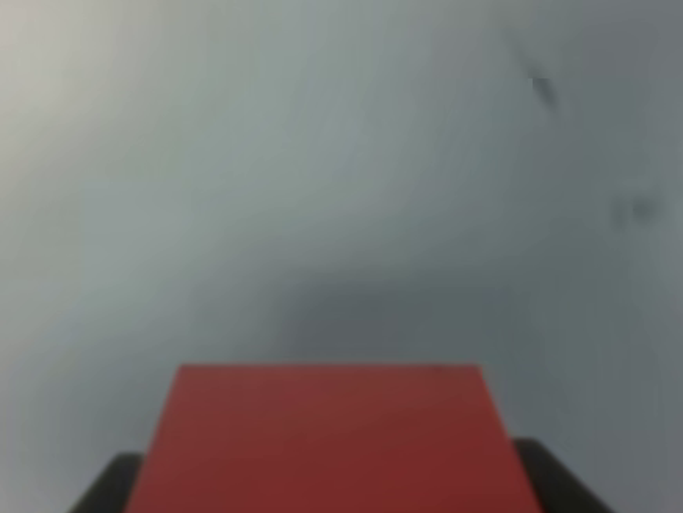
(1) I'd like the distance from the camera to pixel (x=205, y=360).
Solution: 18.0 cm.
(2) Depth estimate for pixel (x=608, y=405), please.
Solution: 19.2 cm.
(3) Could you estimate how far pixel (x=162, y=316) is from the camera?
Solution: 17.6 cm.
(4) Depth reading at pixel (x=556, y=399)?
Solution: 19.1 cm.
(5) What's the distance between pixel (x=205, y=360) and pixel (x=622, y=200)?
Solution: 8.4 cm.
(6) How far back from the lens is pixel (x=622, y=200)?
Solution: 18.3 cm.
